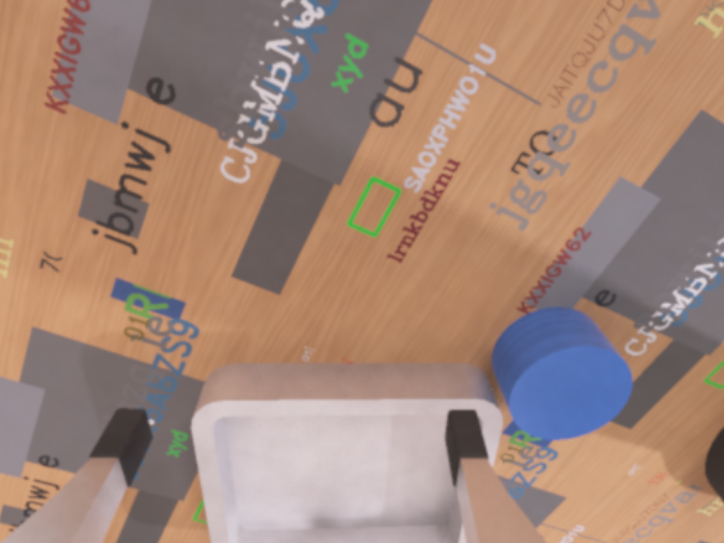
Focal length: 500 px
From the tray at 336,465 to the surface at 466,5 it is 19 cm.
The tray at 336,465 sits 23 cm from the camera.
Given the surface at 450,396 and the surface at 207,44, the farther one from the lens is the surface at 450,396.
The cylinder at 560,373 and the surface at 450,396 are 4 cm apart.
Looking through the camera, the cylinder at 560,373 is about 18 cm away.
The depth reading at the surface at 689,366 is 22 cm.
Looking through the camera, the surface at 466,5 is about 14 cm away.
